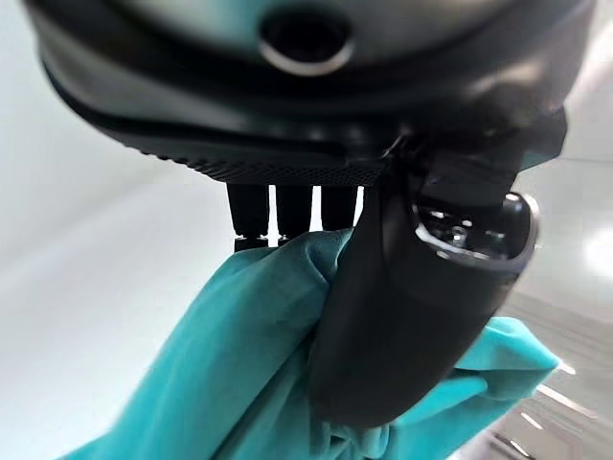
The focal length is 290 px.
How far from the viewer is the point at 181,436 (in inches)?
3.26

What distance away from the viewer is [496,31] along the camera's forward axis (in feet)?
0.142

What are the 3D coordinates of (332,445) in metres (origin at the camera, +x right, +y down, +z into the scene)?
(0.004, 0.064, 0.091)

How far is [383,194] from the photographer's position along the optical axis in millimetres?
60

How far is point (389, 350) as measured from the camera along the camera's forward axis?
6.4cm

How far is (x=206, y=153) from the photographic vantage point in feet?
0.197

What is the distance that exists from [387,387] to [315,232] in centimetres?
5.3

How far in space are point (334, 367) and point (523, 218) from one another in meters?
0.055

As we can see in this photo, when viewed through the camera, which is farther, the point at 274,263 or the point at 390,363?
the point at 274,263

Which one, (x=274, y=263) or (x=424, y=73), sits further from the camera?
(x=274, y=263)

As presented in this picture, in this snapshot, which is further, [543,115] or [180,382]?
[180,382]

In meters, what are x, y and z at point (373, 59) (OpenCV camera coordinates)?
(0.008, -0.028, 0.045)

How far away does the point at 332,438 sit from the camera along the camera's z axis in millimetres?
91

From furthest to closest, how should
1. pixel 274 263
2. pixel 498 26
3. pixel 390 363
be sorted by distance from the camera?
pixel 274 263
pixel 390 363
pixel 498 26

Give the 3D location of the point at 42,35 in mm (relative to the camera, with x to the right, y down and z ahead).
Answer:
(-41, -30, 41)

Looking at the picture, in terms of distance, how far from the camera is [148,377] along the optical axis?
107mm

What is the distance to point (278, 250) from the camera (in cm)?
9.6

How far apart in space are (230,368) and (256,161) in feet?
0.193

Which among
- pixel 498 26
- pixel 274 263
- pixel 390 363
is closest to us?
pixel 498 26

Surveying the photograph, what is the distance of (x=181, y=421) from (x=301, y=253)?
0.060 meters

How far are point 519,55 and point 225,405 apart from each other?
0.337 ft

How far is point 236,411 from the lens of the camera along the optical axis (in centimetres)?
8.2
